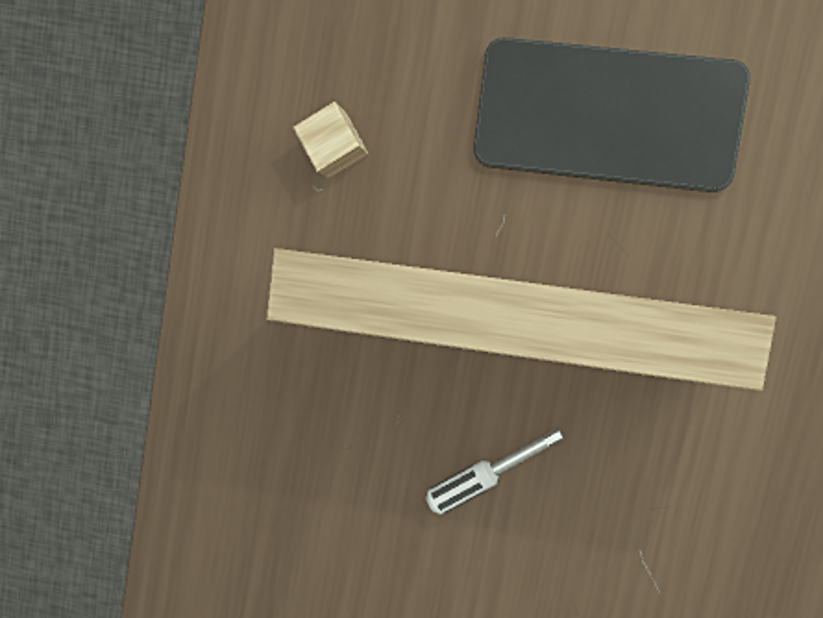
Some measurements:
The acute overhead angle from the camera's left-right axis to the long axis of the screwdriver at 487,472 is 30 deg.
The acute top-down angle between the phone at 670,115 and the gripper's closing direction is 9 deg.
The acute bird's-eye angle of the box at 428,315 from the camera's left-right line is 8 deg.
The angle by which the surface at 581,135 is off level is 0 deg.
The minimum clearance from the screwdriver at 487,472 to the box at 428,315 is 4.7 cm.
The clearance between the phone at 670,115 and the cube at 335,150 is 6.3 cm.
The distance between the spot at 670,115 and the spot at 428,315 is 19.4 cm.
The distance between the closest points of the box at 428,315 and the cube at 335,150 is 4.8 cm.
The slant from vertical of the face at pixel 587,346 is 90 deg.
